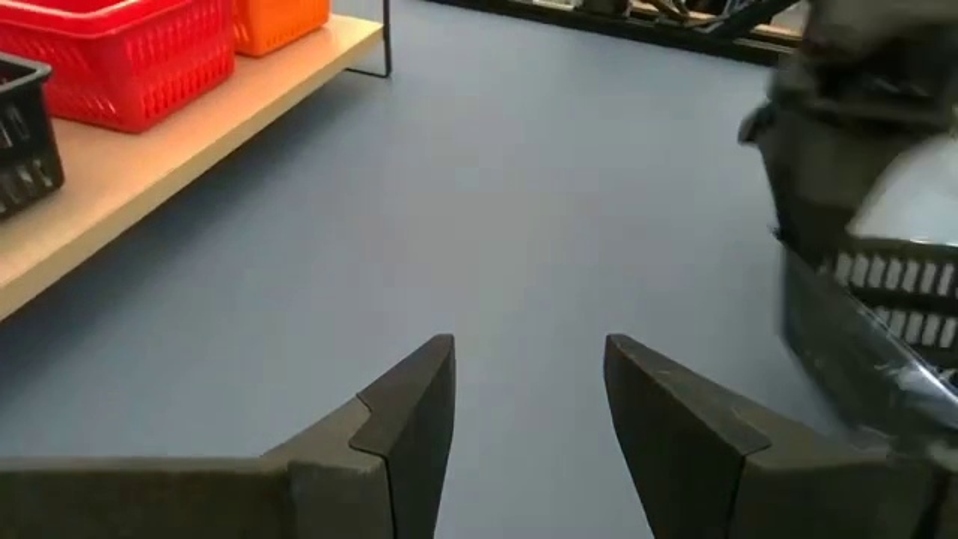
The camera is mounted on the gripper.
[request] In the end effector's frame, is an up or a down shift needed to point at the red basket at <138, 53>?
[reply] To aim directly at the red basket at <138, 53>, the end effector must shift, in its own frame, up.
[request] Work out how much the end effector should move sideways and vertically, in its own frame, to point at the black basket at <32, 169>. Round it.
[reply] To center the black basket at <32, 169> on the tool axis, the gripper moves 21 centimeters to the left and 3 centimeters up.
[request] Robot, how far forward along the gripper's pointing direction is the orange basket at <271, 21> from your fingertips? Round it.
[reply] Looking down the gripper's axis, the fingertips are behind the orange basket at <271, 21> by 28 centimeters.
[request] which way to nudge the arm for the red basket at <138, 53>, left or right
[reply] With respect to the fingers, the red basket at <138, 53> is located on the left.
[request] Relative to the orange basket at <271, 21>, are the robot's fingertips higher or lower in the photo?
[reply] In the photo, the robot's fingertips appear lower than the orange basket at <271, 21>.
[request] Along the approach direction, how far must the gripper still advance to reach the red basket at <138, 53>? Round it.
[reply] In the pointing direction, the distance still to close between the jaws and the red basket at <138, 53> is 17 centimeters.
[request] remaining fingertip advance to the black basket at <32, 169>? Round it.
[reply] The black basket at <32, 169> lies ahead of the gripper tips, along the gripper axis, by 11 centimeters.
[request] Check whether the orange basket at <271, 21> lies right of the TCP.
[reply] No
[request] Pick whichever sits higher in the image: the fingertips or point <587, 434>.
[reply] The fingertips are higher in the image.
